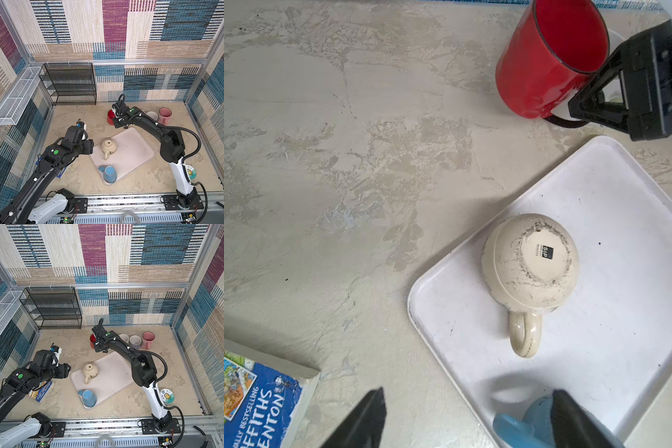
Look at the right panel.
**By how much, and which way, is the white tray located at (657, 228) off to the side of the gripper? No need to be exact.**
0.28 m to the right

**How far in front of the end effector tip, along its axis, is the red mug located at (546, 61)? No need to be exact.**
0.21 m

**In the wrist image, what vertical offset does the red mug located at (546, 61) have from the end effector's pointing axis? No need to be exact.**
0.11 m up

